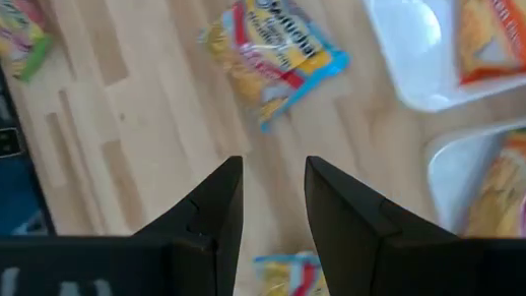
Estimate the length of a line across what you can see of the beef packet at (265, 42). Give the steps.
Physical size: about 12.2 cm
Endpoints: (233, 4), (306, 92)
Size in pixels = sqrt((306 - 233)^2 + (92 - 4)^2) = 114 px
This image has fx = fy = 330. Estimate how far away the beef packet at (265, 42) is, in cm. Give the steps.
Distance = focal length * physical size / size in pixels = 330 * 12.2 / 114 = 35.3 cm
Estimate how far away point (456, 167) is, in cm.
32.1
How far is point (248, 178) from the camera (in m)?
0.40
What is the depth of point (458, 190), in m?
0.32
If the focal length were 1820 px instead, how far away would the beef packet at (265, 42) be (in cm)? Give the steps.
Distance = focal length * physical size / size in pixels = 1820 * 12.2 / 114 = 194.8 cm
